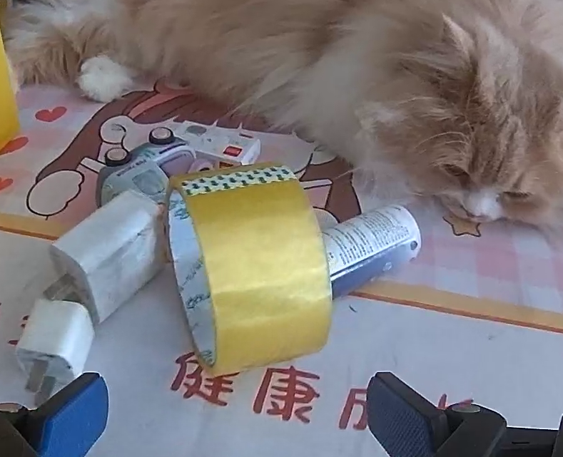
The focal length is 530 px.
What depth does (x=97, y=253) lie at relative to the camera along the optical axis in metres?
0.218

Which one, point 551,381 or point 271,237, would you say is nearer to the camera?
point 271,237

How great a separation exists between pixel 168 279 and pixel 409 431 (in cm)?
18.0

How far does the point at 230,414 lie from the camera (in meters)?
0.210

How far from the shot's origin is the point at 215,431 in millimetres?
203

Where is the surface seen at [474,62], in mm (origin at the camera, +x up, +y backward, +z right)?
(89, -265, 104)

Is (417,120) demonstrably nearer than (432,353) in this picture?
No

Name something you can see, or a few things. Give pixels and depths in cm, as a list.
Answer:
- small white plug [55, 341]: 19.8 cm
- long-haired orange cat [326, 45]: 35.5 cm
- white tube [372, 244]: 25.0 cm
- yellow tape roll [255, 266]: 17.3 cm
- small white box [219, 141]: 33.0 cm
- large white charger [112, 259]: 22.3 cm

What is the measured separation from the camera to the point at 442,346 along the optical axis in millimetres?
243

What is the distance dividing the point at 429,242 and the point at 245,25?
0.202 metres

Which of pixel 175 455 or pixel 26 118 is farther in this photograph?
pixel 26 118

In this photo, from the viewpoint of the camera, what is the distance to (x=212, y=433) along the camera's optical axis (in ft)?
0.664

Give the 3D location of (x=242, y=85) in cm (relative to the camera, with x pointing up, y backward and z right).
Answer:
(10.3, -37.5, -2.7)

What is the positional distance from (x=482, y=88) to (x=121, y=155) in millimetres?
192

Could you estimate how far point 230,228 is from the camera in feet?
0.575

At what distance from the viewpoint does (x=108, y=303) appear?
0.765 feet

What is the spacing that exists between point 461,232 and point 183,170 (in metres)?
0.164

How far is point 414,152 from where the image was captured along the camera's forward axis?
0.290 metres
